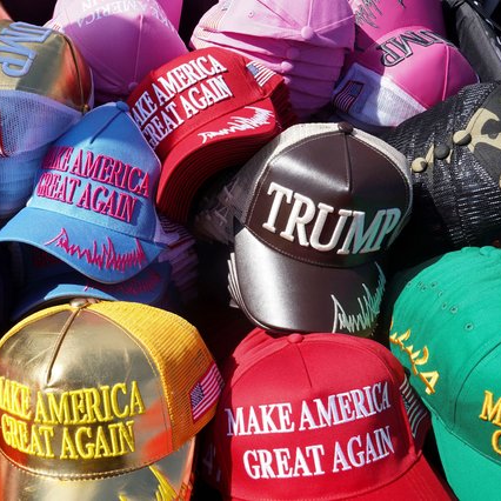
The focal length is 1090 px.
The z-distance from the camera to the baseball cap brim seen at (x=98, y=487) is 930 mm.
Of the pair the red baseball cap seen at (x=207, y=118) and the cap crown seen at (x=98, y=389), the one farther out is the red baseball cap.
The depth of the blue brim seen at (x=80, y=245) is 1061 mm.
